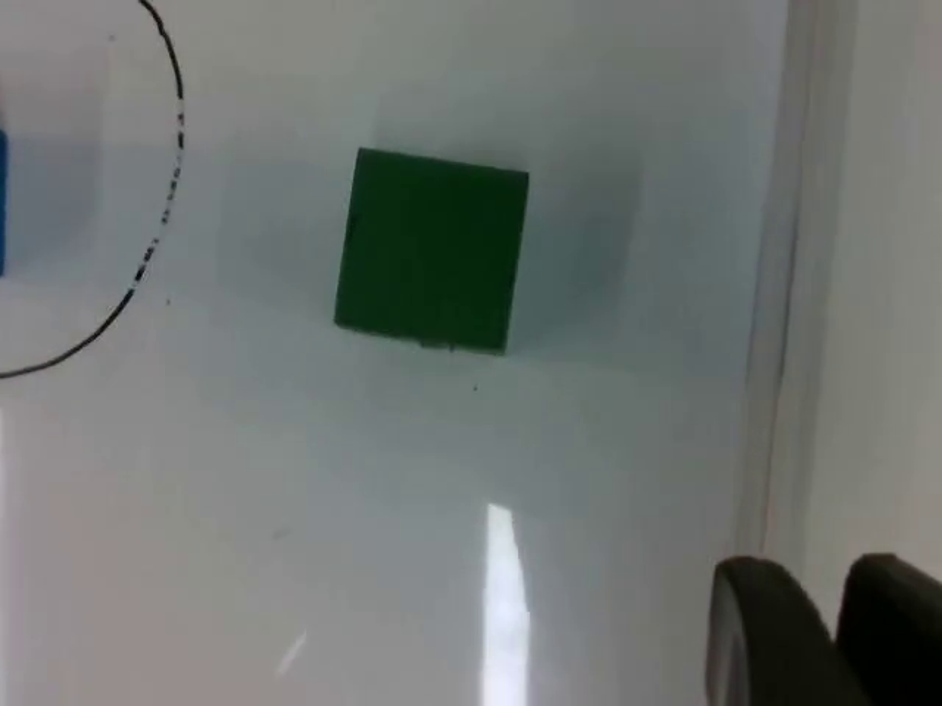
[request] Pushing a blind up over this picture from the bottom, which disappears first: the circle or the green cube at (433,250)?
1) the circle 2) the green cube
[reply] 2)
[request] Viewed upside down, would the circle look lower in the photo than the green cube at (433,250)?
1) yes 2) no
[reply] 1)
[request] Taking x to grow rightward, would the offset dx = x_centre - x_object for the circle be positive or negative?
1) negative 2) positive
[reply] 2)
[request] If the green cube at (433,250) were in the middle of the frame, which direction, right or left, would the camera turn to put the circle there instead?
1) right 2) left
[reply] 2)
